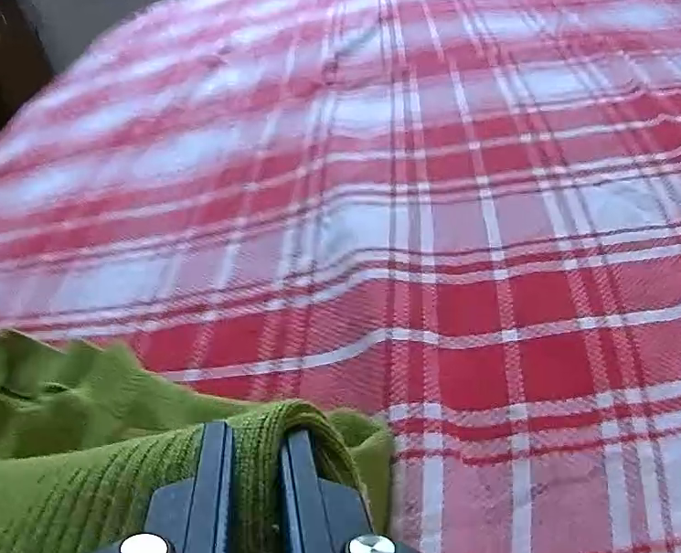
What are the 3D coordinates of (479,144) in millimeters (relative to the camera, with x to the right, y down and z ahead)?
(95, -88, 364)

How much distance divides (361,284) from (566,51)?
331 millimetres

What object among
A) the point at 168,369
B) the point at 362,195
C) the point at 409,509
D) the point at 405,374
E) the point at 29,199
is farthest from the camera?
the point at 29,199

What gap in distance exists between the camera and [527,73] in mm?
432

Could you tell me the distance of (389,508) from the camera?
0.618 feet

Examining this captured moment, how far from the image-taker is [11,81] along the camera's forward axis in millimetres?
1739

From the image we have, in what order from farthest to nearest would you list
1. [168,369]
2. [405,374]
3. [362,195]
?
1. [362,195]
2. [168,369]
3. [405,374]

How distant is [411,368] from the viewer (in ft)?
0.772

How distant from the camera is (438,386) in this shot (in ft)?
0.755

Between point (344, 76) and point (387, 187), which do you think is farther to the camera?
point (344, 76)

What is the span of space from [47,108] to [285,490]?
2.709 ft

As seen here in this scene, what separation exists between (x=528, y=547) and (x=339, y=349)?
0.124m

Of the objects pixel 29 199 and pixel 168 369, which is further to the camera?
pixel 29 199

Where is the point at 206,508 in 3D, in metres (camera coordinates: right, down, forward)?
(-0.021, 0.039, 0.086)

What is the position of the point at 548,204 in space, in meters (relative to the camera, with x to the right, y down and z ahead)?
(0.119, -0.041, 0.303)

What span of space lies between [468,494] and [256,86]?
460 millimetres

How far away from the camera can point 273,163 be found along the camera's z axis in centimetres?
40.8

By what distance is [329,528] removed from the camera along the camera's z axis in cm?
8.4

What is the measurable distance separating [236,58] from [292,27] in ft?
0.309

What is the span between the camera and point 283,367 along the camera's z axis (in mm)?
261

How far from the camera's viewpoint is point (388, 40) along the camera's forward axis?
549 mm

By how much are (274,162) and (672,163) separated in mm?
279

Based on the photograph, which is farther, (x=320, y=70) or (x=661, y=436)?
(x=320, y=70)
